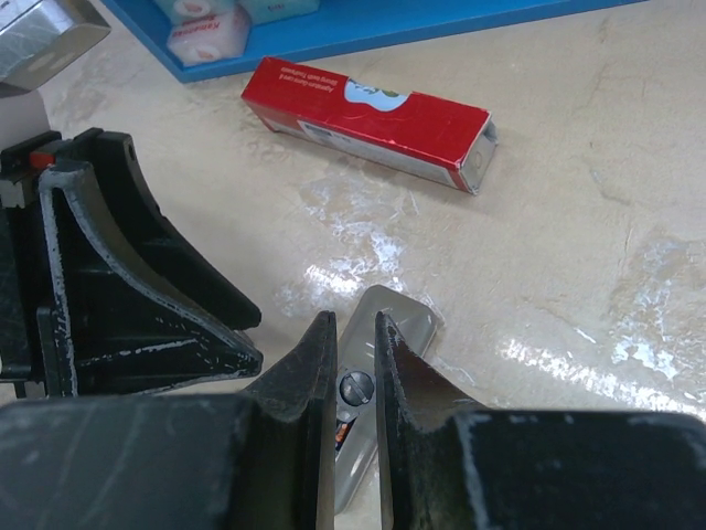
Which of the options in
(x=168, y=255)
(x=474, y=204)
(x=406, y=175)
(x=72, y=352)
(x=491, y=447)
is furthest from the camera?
(x=406, y=175)

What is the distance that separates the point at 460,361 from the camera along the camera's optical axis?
0.26 metres

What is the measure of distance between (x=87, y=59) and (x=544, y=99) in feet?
1.72

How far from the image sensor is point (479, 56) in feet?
1.06

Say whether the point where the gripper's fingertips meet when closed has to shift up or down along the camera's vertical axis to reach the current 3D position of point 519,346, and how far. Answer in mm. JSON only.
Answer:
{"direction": "down", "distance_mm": 24}

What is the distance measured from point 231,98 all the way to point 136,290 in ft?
0.94

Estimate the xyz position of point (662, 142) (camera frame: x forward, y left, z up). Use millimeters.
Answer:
(257, -180, 77)

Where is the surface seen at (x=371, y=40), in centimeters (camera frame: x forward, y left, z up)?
(35.3, -0.8, 18.9)

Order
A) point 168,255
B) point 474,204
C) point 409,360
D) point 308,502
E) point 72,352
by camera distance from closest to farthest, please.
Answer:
point 308,502, point 409,360, point 72,352, point 168,255, point 474,204

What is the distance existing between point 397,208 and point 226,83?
0.23 metres

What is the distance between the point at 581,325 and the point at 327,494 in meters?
0.20

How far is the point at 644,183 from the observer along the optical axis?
25.3cm

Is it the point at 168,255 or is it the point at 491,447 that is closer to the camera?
the point at 491,447

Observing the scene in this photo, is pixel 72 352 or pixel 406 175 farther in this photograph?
pixel 406 175

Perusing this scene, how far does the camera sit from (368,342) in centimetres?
25.6

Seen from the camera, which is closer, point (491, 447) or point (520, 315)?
point (491, 447)

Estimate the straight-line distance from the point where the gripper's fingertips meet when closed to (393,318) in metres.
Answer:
0.11

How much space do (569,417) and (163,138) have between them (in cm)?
45.6

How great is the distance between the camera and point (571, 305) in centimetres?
24.4

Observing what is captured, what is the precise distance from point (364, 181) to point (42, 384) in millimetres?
226

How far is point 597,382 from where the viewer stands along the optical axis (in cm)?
22.7

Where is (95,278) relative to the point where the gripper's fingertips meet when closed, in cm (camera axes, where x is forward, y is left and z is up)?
(1.7, 10.1, 1.5)

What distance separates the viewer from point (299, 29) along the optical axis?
0.38m

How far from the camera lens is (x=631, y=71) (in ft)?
0.92

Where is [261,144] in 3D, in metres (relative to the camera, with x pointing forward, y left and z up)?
(0.368, 0.085, 0.108)

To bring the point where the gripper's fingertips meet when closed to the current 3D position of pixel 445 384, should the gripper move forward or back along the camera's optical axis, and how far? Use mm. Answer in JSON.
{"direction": "back", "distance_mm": 63}

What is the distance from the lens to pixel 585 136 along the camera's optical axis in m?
0.28
